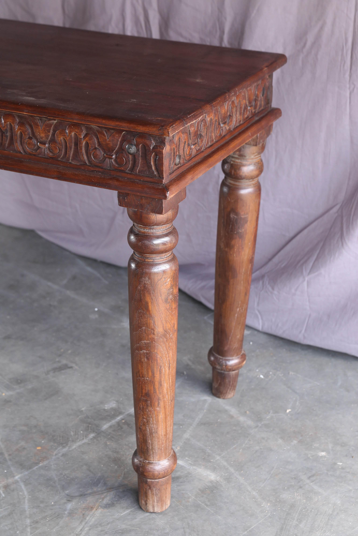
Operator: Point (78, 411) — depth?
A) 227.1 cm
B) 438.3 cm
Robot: A
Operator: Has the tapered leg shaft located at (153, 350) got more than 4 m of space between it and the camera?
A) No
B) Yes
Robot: A
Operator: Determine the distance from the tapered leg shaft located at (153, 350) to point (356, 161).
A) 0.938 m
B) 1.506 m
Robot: A
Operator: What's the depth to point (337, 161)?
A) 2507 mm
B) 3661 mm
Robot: A
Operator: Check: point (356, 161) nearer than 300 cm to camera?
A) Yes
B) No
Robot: A
